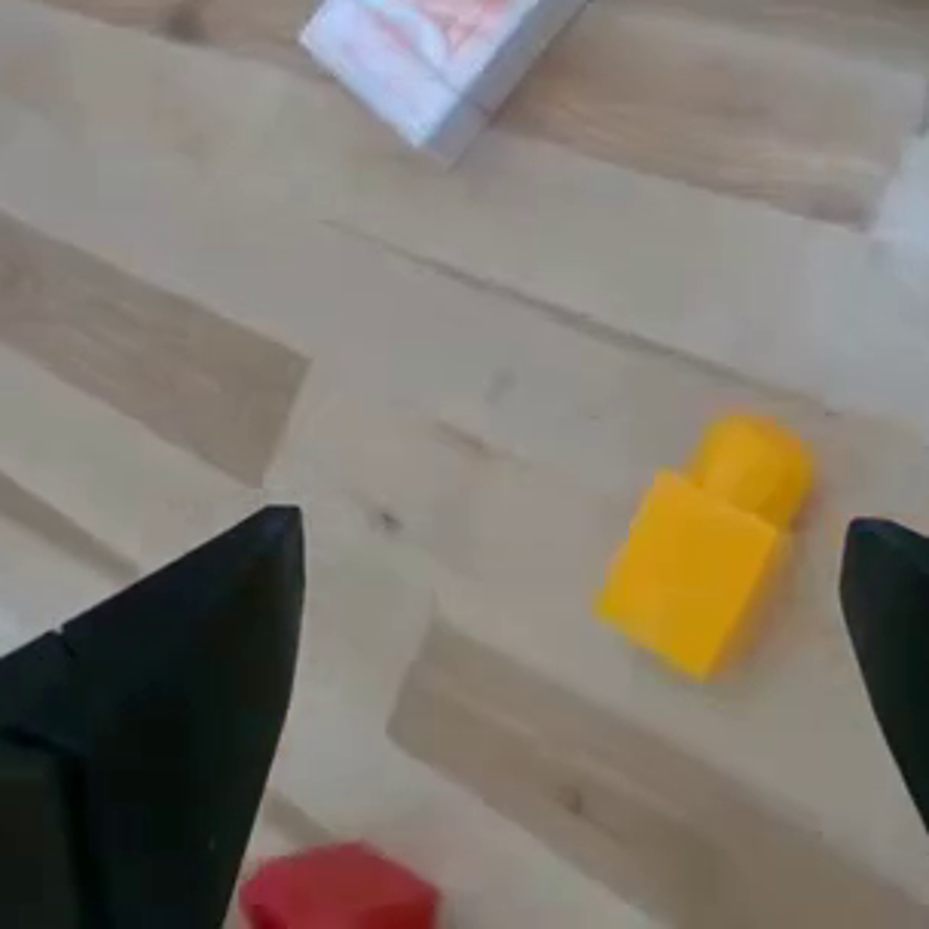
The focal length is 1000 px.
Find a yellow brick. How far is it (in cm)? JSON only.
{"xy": [698, 563], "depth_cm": 22.3}
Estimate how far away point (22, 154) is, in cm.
40.6
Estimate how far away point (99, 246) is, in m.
0.375
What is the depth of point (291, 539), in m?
0.101
